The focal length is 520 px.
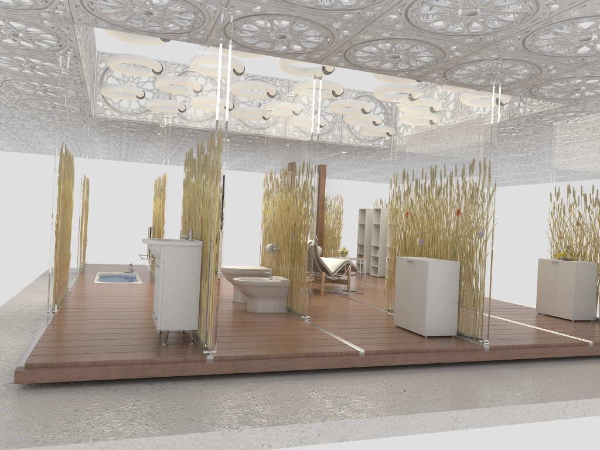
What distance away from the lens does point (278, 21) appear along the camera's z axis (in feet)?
18.2

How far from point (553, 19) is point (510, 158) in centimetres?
813

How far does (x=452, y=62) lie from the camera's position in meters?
5.46

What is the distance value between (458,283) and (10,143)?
12718 millimetres

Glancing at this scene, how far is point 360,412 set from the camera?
3295 mm

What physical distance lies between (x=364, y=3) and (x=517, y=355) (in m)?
3.36

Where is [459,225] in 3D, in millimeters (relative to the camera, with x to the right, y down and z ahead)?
(1557, 3, 5067)

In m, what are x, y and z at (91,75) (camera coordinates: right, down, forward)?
(-3.35, -2.40, 8.37)

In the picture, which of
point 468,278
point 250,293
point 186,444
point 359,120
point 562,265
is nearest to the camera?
point 186,444

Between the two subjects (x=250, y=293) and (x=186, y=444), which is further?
(x=250, y=293)

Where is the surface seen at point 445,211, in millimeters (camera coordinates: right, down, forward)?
(1484, -140, 5294)

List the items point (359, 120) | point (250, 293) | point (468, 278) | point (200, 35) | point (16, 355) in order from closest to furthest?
1. point (16, 355)
2. point (468, 278)
3. point (200, 35)
4. point (250, 293)
5. point (359, 120)

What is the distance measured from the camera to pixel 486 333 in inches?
187

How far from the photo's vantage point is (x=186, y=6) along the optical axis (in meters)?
4.37

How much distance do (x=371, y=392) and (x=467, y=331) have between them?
1599 mm

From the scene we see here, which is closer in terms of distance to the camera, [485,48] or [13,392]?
[13,392]

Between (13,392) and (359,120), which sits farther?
(359,120)

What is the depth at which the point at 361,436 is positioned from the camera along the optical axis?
3.18 m

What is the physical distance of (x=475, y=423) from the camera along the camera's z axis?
347 centimetres

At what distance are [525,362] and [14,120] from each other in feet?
32.6

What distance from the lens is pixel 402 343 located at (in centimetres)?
465

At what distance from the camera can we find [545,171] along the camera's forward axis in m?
13.9

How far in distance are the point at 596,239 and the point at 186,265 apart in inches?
204
